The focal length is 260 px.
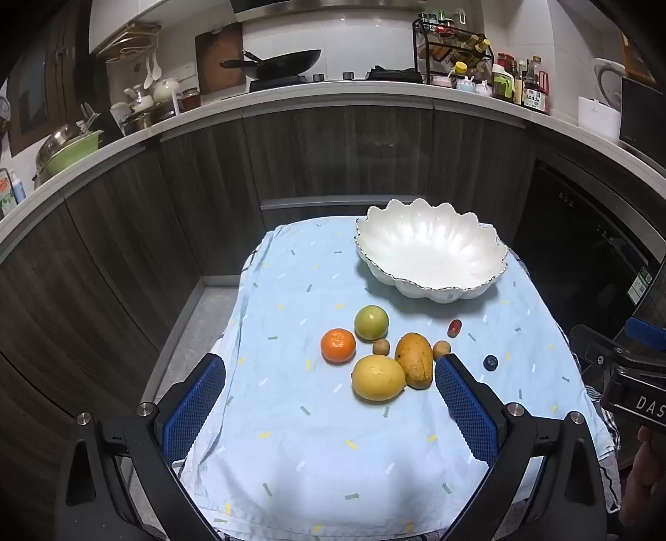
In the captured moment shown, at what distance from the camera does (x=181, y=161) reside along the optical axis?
2.407ft

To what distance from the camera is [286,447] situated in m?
0.24

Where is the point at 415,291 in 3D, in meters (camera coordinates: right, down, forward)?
(0.121, 0.011, 0.343)

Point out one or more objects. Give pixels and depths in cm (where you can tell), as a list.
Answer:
- wok (283, 65)
- tangerine (338, 346): 31.0 cm
- green round fruit (371, 323): 33.0 cm
- bottle rack (453, 54)
- white counter (333, 90): 56.9 cm
- light blue cloth (291, 450): 23.8 cm

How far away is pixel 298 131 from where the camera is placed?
680 millimetres

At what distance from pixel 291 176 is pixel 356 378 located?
71.1cm

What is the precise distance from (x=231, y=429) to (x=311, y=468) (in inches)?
4.21

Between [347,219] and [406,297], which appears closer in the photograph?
[406,297]

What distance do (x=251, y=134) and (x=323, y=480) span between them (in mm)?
865

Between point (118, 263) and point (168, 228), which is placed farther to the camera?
point (168, 228)

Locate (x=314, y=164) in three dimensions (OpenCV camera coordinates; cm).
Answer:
(-4.6, -37.9, 75.5)

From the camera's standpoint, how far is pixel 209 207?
869mm

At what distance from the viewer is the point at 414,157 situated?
2.334 ft

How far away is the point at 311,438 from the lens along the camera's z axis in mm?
249

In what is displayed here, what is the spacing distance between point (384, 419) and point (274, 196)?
783mm

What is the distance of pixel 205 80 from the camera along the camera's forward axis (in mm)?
890

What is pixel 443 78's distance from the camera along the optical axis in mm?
713

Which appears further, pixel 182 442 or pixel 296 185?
pixel 296 185
